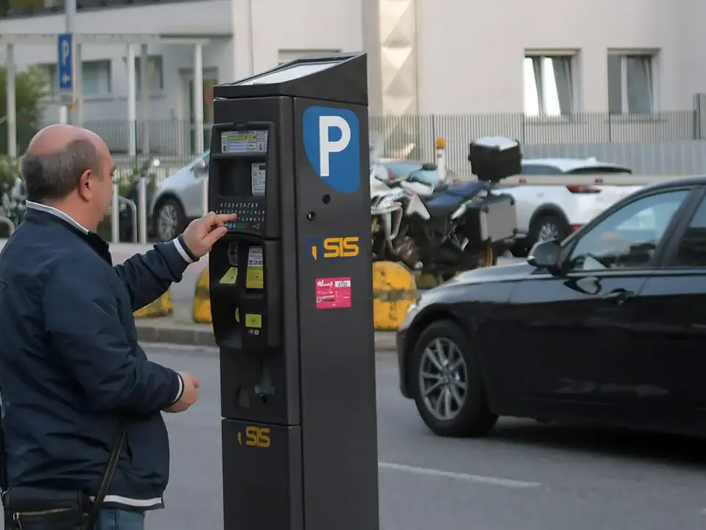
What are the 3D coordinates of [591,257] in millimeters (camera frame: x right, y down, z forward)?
(1377, -45, 9438)

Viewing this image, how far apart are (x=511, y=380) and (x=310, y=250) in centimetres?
445

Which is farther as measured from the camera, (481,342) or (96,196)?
(481,342)

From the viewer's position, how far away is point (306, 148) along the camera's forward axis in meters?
5.52

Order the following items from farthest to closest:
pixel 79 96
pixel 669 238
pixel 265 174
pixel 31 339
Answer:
pixel 79 96 → pixel 669 238 → pixel 265 174 → pixel 31 339

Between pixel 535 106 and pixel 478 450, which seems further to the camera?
pixel 535 106

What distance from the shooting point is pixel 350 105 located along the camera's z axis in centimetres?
569

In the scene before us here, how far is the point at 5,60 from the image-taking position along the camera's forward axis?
49.7m

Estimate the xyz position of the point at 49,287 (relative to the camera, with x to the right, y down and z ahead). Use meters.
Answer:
(-0.76, 0.06, 4.08)

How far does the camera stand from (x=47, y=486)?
416 cm

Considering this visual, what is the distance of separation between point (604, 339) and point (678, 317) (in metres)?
0.54

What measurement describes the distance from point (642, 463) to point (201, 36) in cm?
3544

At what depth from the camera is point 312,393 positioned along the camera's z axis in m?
5.58

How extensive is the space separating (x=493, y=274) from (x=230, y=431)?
15.1ft

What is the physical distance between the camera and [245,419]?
5668 mm

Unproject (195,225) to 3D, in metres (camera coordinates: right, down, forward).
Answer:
(-0.49, -0.12, 5.09)

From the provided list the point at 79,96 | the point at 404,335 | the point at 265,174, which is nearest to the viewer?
the point at 265,174

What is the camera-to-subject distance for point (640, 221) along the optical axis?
9289 mm

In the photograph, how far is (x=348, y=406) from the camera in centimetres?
571

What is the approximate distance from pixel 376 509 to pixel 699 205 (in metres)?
3.82

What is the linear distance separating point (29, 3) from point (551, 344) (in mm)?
53204

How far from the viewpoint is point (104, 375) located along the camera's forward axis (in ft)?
13.4

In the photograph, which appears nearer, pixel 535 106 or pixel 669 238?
pixel 669 238
